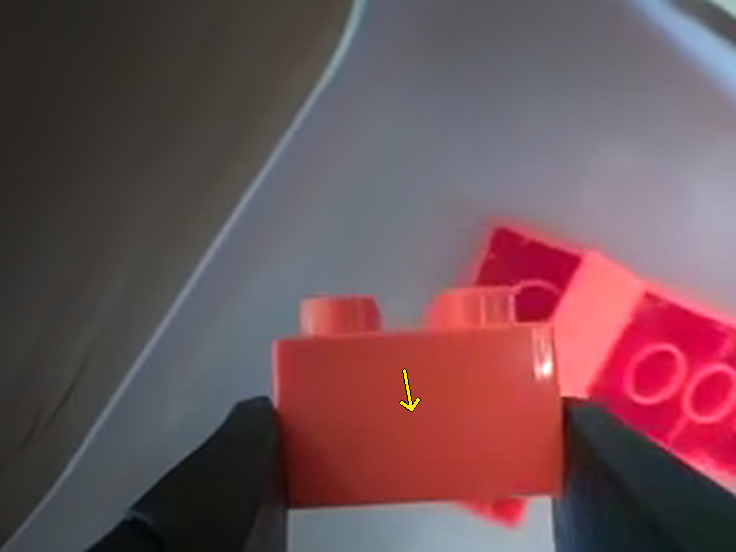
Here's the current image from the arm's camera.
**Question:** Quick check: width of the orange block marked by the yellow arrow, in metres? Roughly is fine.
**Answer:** 0.02 m

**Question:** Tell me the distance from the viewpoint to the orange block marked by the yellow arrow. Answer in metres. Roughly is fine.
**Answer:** 0.10 m

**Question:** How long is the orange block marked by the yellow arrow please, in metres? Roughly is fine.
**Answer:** 0.03 m

